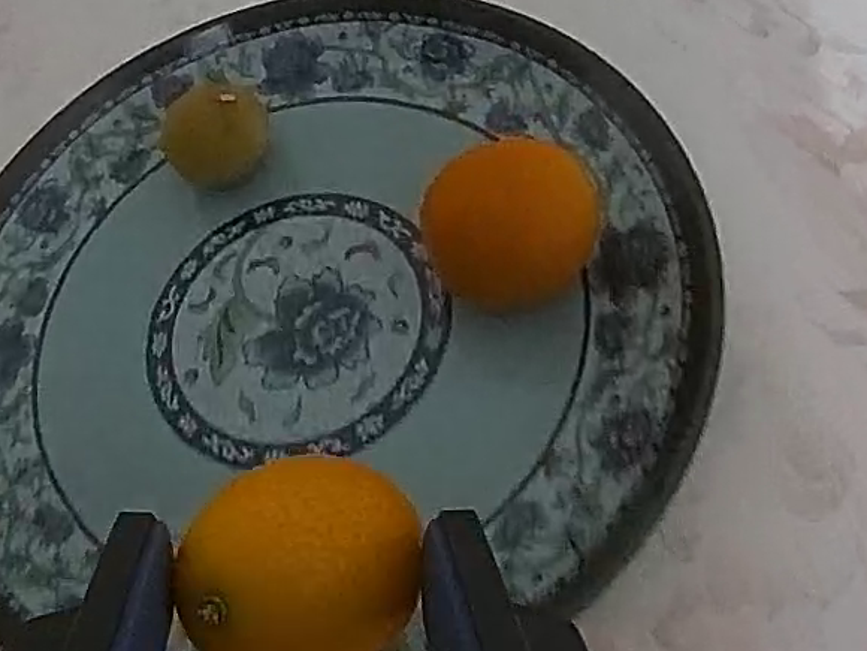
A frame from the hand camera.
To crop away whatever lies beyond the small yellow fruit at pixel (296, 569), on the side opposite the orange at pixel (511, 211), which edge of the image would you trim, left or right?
left

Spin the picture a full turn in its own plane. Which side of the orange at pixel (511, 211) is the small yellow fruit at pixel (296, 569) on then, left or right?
left

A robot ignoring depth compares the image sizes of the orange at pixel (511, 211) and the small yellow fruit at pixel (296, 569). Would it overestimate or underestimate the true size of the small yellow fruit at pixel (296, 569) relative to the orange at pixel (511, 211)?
overestimate

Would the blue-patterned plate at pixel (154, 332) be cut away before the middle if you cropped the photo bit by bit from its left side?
yes

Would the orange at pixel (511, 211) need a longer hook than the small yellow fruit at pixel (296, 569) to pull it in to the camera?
yes

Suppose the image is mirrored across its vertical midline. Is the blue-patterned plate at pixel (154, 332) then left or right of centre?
right

